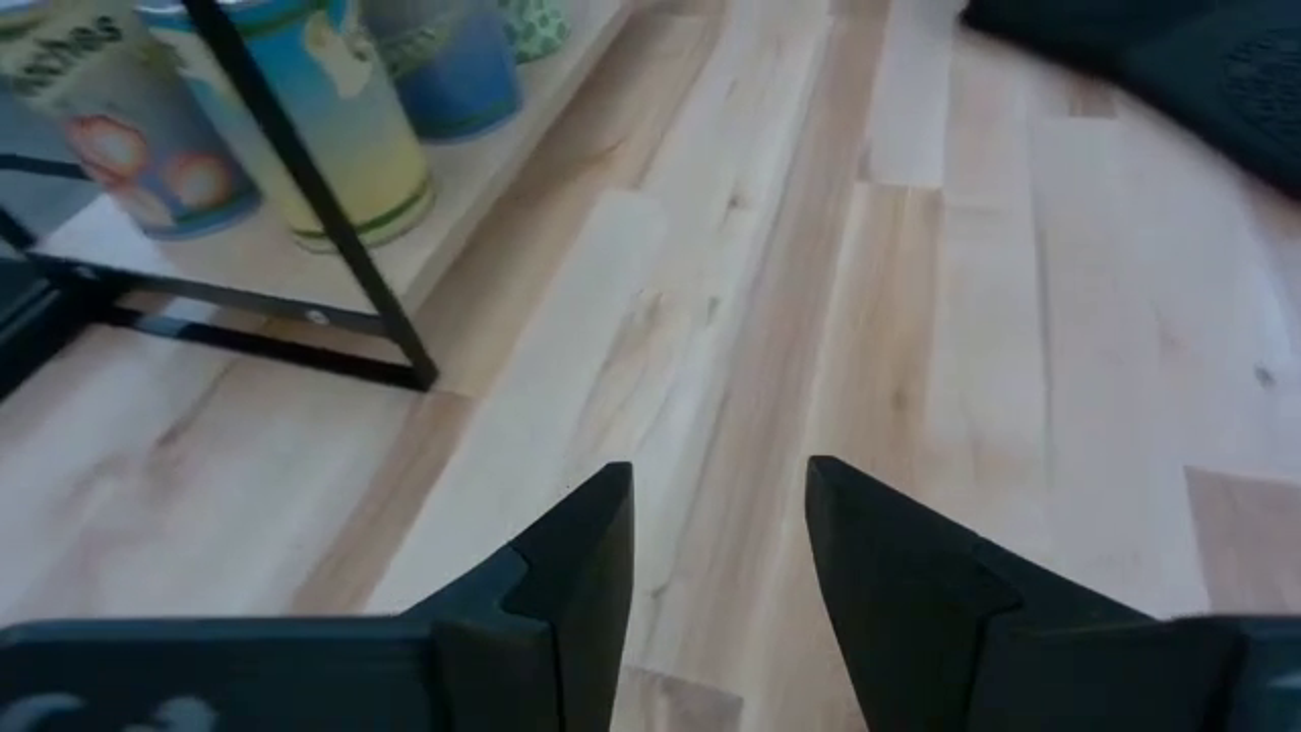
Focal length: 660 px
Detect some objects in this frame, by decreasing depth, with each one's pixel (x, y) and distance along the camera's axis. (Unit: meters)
blue cup: [452, 66], 0.296 m
yellow blue cup: [318, 57], 0.224 m

